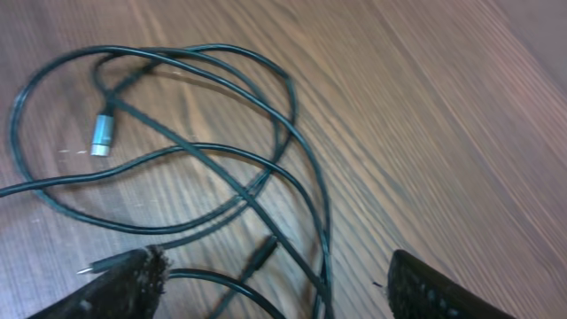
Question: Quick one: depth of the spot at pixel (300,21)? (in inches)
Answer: Approx. 10.6 inches.

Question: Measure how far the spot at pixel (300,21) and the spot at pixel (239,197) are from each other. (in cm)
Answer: Approx. 17.5 centimetres.

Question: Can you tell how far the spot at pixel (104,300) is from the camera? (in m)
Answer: Approx. 0.061 metres.

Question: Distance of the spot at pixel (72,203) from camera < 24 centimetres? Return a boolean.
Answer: True

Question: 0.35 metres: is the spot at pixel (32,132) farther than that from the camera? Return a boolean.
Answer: False

